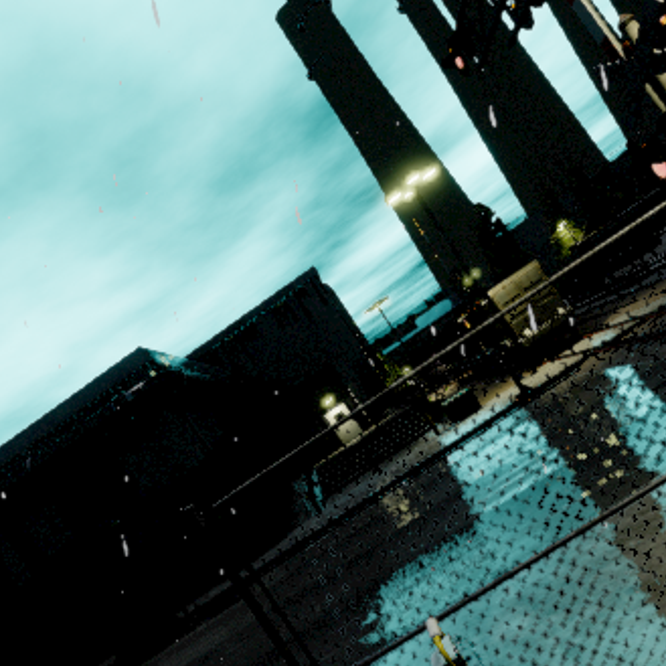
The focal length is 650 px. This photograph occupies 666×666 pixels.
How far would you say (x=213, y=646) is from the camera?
16.6 m

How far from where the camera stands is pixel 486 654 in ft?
21.7

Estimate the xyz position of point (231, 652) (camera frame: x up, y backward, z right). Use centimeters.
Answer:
(-792, -1469, -251)

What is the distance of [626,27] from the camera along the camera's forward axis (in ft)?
29.4

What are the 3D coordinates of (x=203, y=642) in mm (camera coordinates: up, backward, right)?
(-9379, -17987, -3923)

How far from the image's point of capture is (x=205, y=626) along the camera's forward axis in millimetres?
20388

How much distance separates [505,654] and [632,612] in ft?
4.52

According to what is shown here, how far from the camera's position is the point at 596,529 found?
824 centimetres

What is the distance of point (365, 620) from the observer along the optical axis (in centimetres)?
1106

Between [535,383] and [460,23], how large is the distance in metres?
14.6

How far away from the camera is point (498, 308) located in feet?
101

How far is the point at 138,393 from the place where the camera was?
27762 millimetres

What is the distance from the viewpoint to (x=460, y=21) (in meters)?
15.4

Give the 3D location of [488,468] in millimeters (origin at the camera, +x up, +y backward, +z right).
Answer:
(-3748, -17142, 4133)
